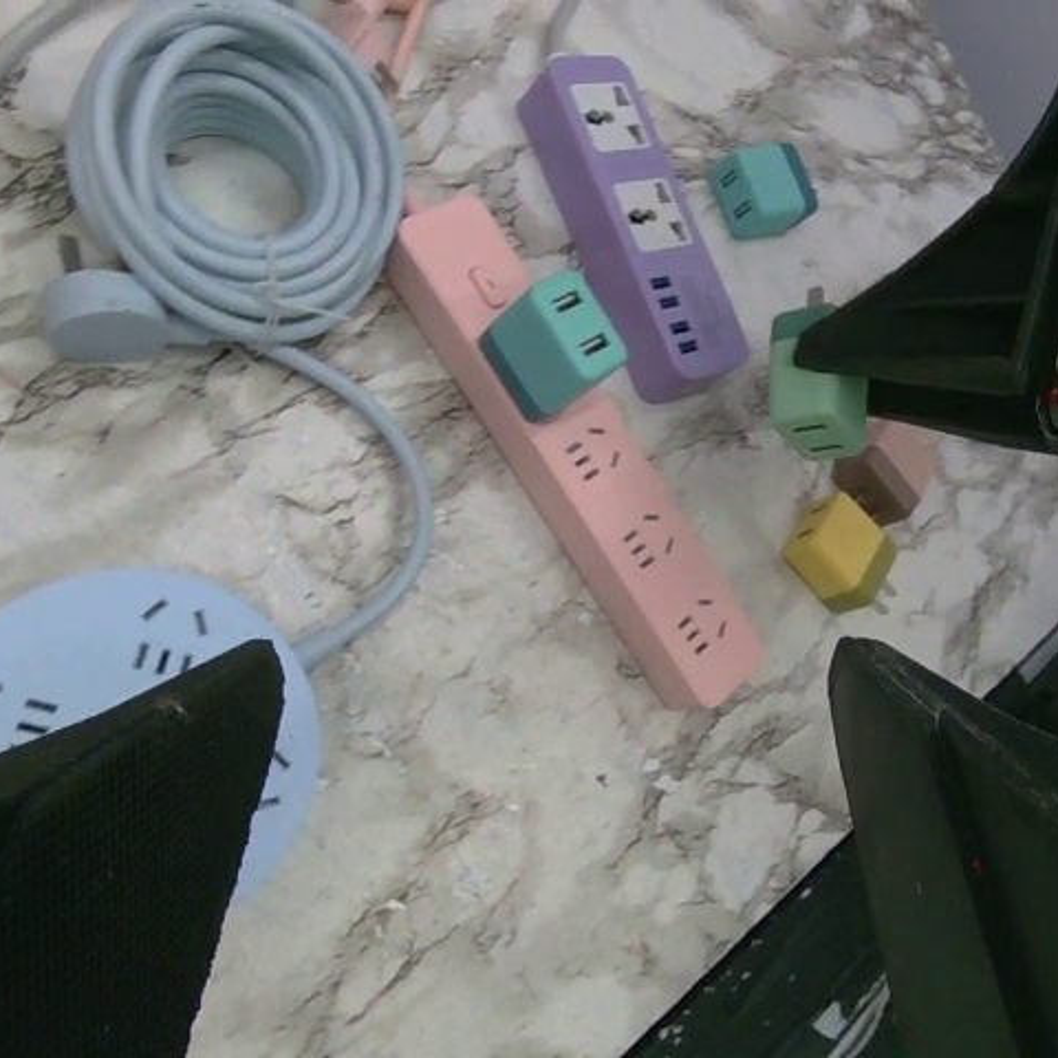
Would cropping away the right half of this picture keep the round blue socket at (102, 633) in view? yes
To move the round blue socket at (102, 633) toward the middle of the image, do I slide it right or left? right
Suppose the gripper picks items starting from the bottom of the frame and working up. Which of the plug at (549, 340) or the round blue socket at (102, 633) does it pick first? the round blue socket
